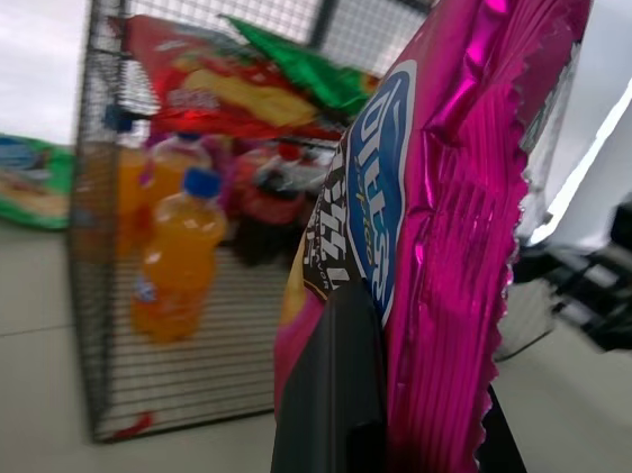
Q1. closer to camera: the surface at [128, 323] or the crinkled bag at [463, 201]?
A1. crinkled bag at [463, 201]

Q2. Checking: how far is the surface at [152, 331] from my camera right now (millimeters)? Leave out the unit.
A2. 387

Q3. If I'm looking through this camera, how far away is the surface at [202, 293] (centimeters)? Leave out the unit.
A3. 38.8

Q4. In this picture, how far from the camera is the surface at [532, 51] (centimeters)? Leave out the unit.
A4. 6.1

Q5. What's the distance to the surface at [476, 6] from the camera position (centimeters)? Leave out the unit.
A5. 6.9

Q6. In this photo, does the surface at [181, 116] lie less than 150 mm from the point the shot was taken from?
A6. No.

